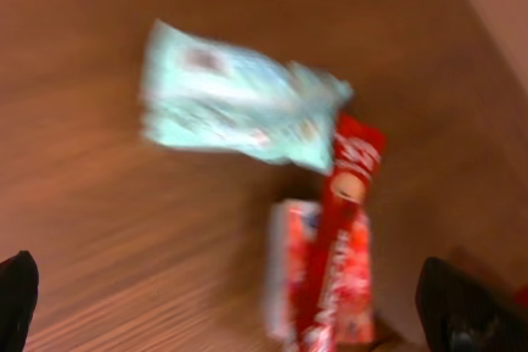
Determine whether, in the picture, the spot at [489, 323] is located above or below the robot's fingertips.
The spot at [489, 323] appears below the robot's fingertips in the picture.
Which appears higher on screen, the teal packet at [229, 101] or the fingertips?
The teal packet at [229, 101] is higher in the image.
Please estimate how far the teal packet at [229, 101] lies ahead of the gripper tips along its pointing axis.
The teal packet at [229, 101] is 13.4 centimetres ahead.
